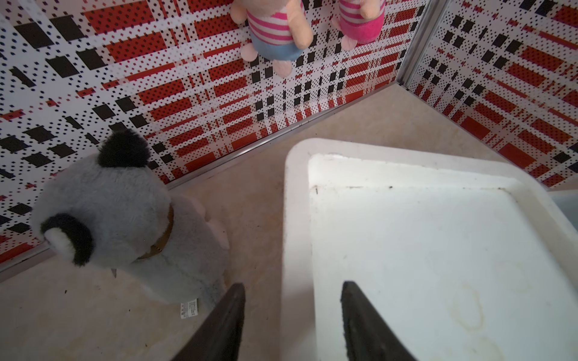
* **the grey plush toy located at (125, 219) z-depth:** 20 centimeters
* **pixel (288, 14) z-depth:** 26 centimeters
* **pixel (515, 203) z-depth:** 16 centimeters
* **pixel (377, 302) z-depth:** 12 centimeters
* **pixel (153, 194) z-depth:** 23 centimeters
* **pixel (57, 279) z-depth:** 34 centimeters
